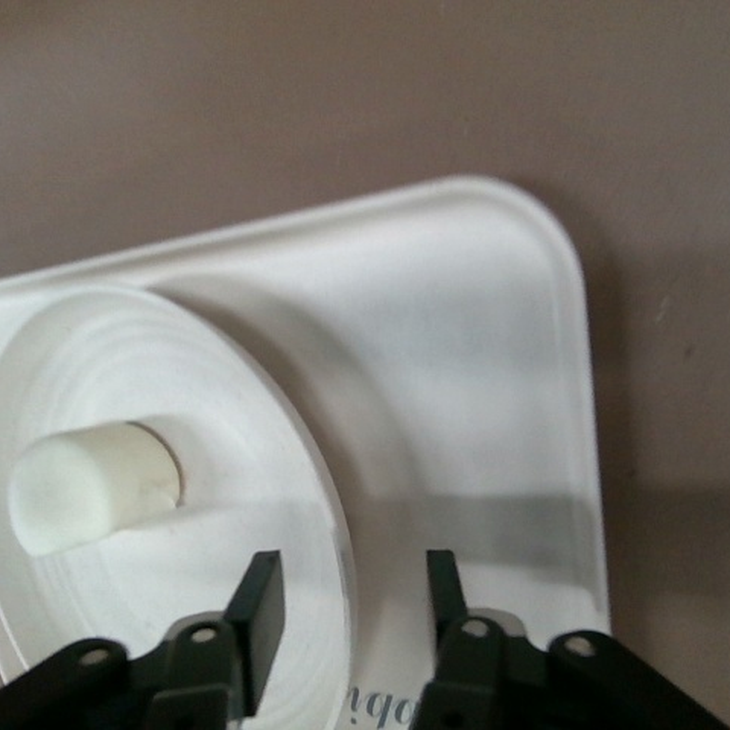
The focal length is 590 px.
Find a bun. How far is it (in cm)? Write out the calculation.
Pixel: (96, 487)
Edge pixels: (73, 431), (108, 535)
Size in the image = √((108 − 73)² + (535 − 431)²) = 110 px
Real size ≈ 4.0 cm
Distance = focal length × real size / size in the image = 590 × 4.0 / 110 = 21.5 cm
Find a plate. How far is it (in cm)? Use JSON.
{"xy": [130, 350], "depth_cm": 23.7}
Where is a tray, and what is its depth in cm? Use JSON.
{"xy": [466, 350], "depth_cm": 17.4}
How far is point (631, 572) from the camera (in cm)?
16.4
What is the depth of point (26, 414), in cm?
25.9
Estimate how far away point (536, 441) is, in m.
0.168
